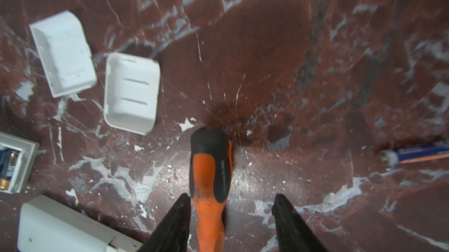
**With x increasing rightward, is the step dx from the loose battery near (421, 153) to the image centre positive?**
no

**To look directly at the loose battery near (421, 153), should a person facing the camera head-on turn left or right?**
left

